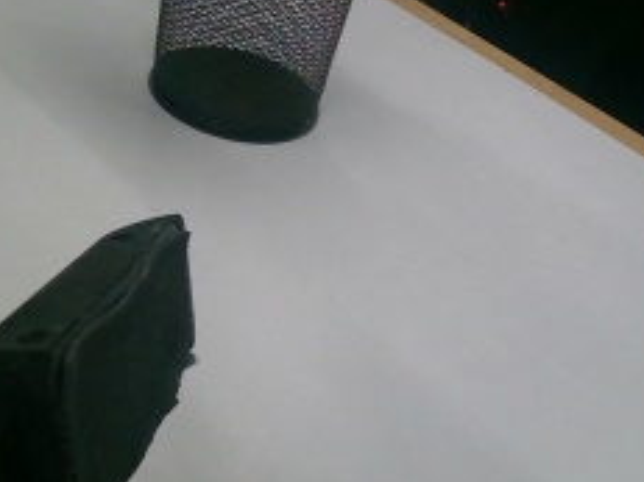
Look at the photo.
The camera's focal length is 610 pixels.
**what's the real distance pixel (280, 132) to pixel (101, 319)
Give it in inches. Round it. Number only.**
9

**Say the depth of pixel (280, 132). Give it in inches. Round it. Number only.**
11

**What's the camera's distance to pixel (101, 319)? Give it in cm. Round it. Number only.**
7

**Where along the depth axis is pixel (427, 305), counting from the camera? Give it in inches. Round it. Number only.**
9

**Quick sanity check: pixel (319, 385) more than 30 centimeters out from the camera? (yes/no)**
no

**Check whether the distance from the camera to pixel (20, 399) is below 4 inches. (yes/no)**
yes

